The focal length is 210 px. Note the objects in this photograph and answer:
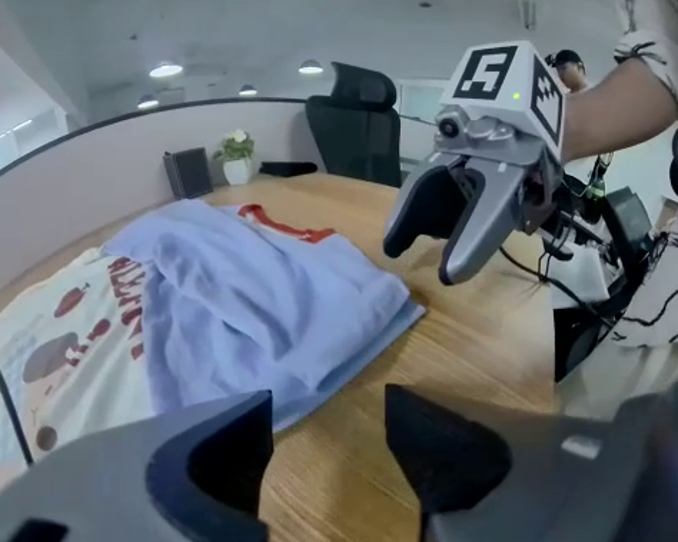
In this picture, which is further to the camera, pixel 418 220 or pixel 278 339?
pixel 418 220

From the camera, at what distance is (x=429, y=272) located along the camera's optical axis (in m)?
0.23

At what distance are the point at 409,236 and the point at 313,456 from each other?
0.19 metres

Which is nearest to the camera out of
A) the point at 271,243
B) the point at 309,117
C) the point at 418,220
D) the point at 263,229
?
the point at 418,220

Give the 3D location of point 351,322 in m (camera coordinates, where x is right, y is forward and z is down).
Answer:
(0.009, 0.150, 0.036)

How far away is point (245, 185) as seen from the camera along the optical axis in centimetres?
56.3

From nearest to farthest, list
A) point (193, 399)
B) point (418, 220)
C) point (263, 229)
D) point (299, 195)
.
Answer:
point (193, 399) → point (418, 220) → point (263, 229) → point (299, 195)

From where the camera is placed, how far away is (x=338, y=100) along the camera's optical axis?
2.291 ft

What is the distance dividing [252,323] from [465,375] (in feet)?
0.53

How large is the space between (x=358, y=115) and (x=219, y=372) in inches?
38.08

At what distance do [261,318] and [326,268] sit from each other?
88 millimetres

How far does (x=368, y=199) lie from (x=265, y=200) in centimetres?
21.6

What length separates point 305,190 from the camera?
49.4cm

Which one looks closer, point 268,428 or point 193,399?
point 268,428

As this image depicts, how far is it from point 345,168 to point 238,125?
405mm

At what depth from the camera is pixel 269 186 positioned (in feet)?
1.76

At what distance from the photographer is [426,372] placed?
0.14 m

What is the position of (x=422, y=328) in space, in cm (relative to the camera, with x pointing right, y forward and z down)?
(6.9, 16.9, 4.6)

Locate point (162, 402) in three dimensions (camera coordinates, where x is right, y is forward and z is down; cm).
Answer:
(-11.1, 9.7, 8.2)

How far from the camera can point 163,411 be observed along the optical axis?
94 mm

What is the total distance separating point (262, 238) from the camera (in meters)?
0.25

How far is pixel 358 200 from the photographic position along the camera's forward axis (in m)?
0.43

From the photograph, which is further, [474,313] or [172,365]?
[474,313]
